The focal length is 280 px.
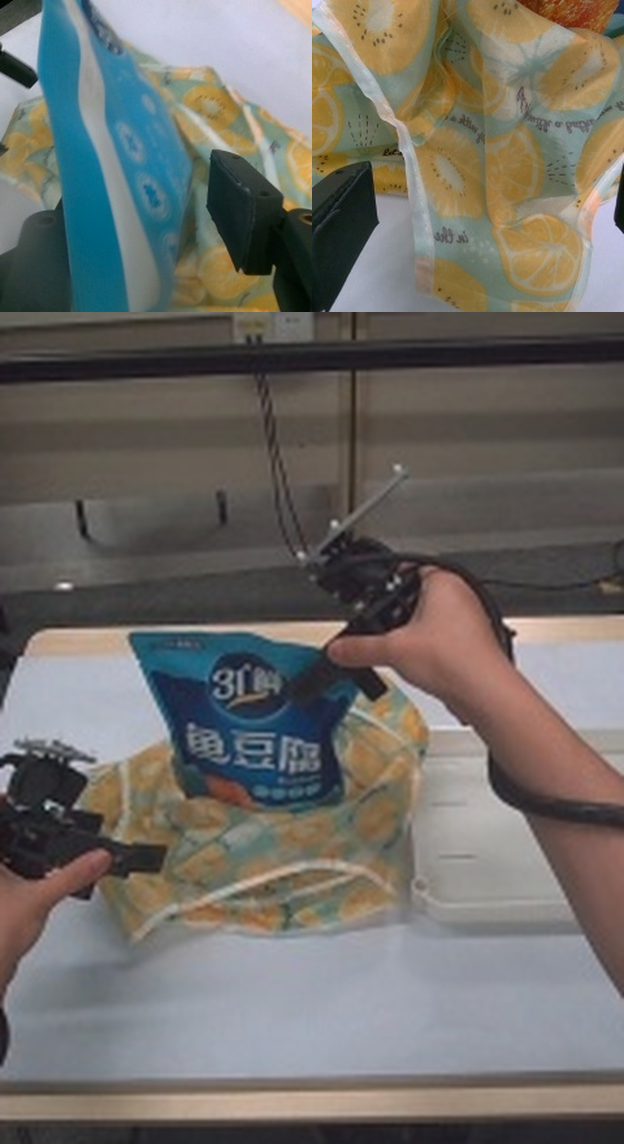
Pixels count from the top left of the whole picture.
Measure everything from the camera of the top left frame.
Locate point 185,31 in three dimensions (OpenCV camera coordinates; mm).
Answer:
(37, -161, 368)

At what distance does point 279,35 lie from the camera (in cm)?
35.0

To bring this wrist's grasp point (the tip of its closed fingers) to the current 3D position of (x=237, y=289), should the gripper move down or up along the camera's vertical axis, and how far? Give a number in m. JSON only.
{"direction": "down", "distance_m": 0.085}

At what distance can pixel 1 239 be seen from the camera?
0.31 m

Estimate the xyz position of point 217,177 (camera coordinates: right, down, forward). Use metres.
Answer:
(0.020, 0.007, 0.095)

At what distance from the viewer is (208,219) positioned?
0.653ft

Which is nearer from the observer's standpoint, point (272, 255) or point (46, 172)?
point (272, 255)

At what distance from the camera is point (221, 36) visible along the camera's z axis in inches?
14.14

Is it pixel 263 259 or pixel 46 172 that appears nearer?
pixel 263 259

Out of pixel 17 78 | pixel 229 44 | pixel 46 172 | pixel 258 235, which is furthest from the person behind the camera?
pixel 229 44

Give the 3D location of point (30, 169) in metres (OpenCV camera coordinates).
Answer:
(-0.117, 0.013, 0.255)

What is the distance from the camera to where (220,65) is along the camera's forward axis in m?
0.34

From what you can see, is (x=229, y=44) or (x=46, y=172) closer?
(x=46, y=172)

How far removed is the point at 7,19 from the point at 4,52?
3.956ft

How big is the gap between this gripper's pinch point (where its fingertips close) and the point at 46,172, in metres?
0.16

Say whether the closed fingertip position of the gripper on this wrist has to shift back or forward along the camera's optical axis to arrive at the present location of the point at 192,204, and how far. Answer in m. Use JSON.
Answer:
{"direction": "forward", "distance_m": 0.090}

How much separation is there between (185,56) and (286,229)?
318 mm

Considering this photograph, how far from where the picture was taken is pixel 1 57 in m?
0.26

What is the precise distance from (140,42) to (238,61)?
126mm

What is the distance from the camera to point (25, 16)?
1.21m

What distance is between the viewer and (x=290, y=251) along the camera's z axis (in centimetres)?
6.7

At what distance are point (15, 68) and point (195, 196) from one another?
0.693 ft

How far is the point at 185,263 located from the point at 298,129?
19.8cm

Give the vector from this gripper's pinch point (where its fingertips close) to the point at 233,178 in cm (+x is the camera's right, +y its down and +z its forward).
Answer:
(2.2, 0.0, -2.8)

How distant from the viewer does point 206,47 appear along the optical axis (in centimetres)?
35.6

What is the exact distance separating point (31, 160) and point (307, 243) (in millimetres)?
246

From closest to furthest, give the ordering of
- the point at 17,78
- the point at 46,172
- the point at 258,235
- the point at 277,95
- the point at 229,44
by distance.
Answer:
the point at 258,235 → the point at 46,172 → the point at 17,78 → the point at 277,95 → the point at 229,44
